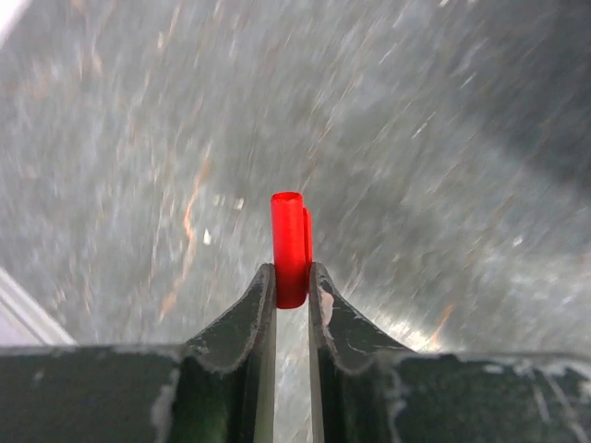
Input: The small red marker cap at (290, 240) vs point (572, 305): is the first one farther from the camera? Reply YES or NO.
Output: NO.
